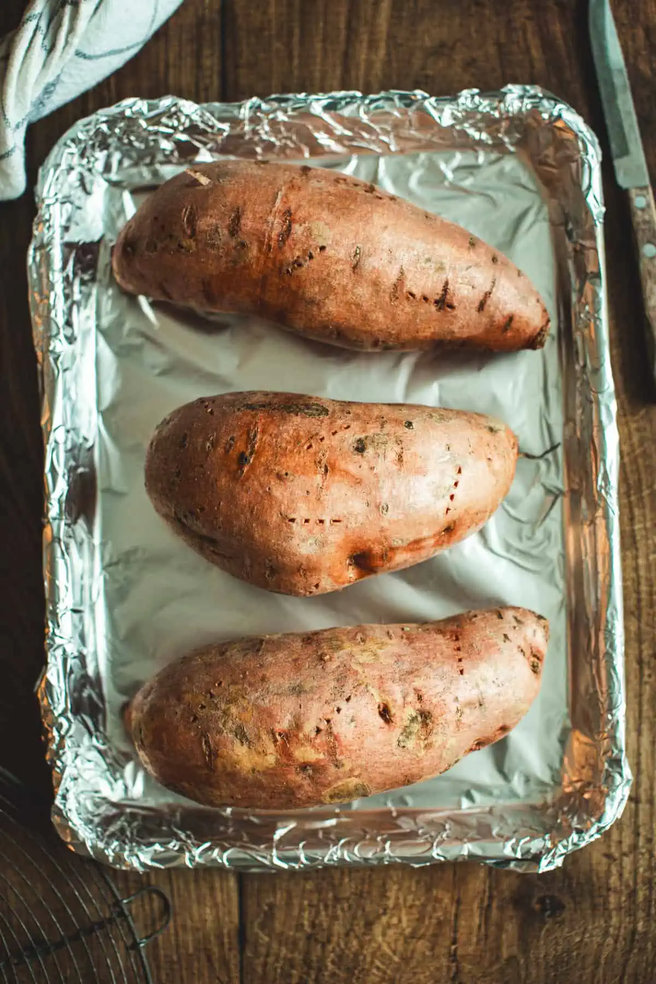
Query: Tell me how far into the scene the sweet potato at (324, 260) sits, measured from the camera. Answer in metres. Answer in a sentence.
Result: From the lens, the sweet potato at (324, 260) is about 0.395 m away.
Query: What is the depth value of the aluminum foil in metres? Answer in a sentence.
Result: The aluminum foil is at a depth of 0.439 m.
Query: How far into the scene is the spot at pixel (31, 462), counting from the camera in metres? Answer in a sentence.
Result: The camera sees the spot at pixel (31, 462) at a depth of 0.450 m.
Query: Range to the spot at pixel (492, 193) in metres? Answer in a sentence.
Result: The distance from the camera to the spot at pixel (492, 193) comes out to 0.450 m.
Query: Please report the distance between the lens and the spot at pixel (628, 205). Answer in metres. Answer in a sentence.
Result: The estimated depth of the spot at pixel (628, 205) from the camera is 0.442 m.
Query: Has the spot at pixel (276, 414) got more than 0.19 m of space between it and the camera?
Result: Yes
